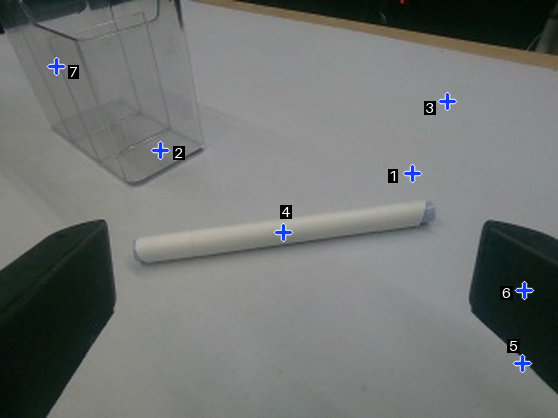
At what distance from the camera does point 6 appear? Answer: 79 mm
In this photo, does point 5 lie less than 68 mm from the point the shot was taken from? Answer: no
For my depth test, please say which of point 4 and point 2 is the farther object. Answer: point 2
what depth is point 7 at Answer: 201 mm
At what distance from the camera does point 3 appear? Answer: 306 mm
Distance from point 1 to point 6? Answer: 161 mm
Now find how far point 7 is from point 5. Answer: 256 mm
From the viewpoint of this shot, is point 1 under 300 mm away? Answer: yes
